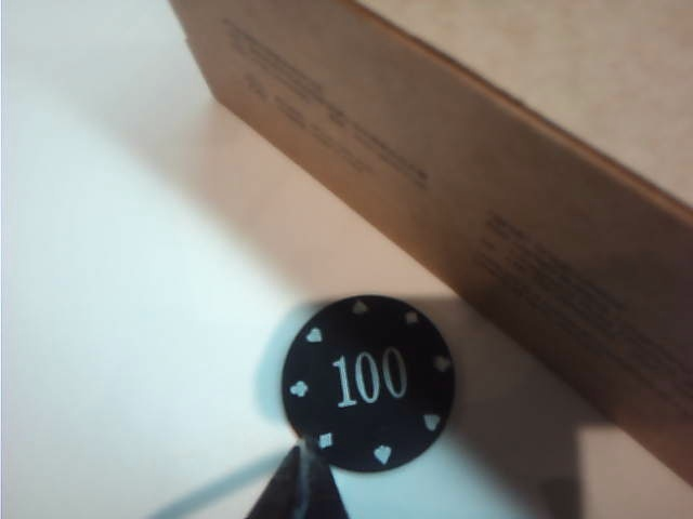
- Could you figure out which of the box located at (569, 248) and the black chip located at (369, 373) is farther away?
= black chip
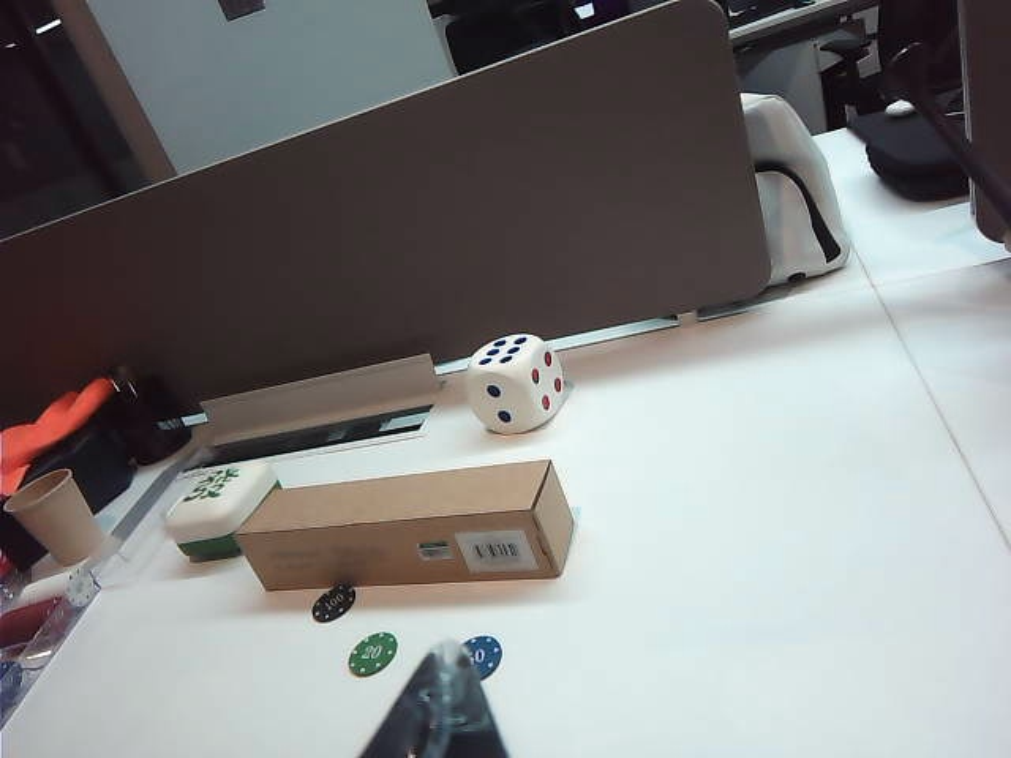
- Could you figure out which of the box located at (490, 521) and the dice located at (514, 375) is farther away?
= dice
